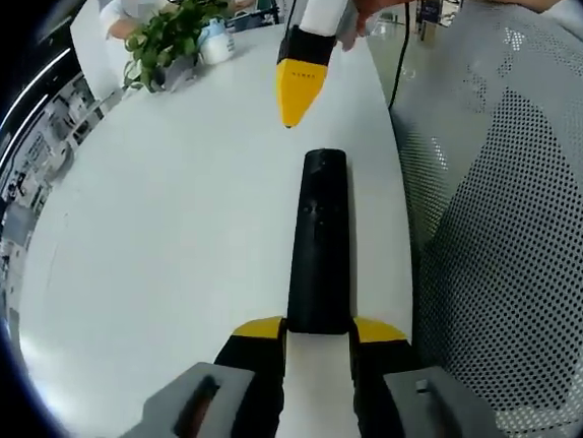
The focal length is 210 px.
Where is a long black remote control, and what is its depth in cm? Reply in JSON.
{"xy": [319, 291], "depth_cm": 11.5}
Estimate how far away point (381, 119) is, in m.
0.237
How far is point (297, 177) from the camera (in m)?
0.193
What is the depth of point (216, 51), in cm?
44.0
